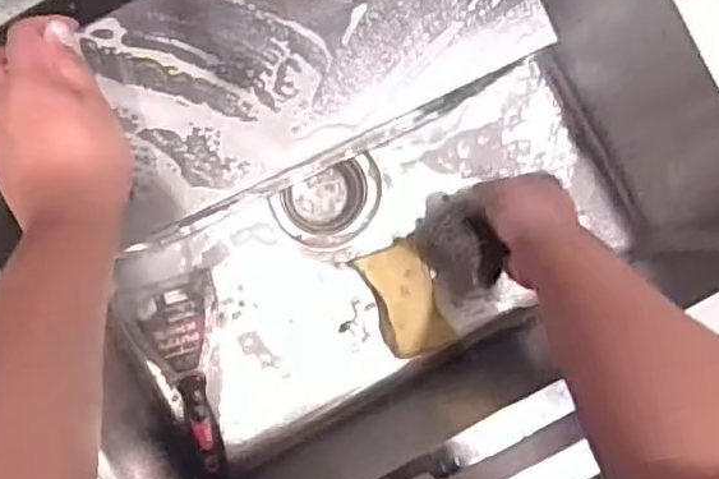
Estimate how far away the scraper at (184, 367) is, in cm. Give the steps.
Endpoints: (201, 268), (214, 477)
Real size ≈ 20.8 cm
Size in the image = sqrt((214 - 201)^2 + (477 - 268)^2) = 209 px
Focal length ≈ 750 px
Depth = focal length * real size / size in the image = 750 * 20.8 / 209 = 74.6 cm
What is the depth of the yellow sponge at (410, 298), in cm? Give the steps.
Endpoints: (382, 248), (428, 354)
Real size ≈ 11.4 cm
Size in the image = sqrt((428 - 382)^2 + (354 - 248)^2) = 116 px
Depth = focal length * real size / size in the image = 750 * 11.4 / 116 = 73.7 cm
